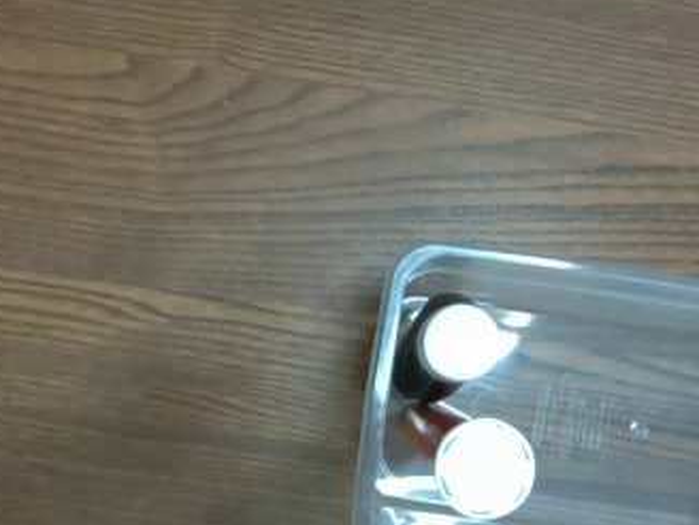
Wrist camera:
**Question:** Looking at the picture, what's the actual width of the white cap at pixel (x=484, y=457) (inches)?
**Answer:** 1.3 inches

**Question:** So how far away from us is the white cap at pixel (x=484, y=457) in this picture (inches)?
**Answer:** 9.3 inches

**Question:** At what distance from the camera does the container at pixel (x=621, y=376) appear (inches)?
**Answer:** 15.0 inches

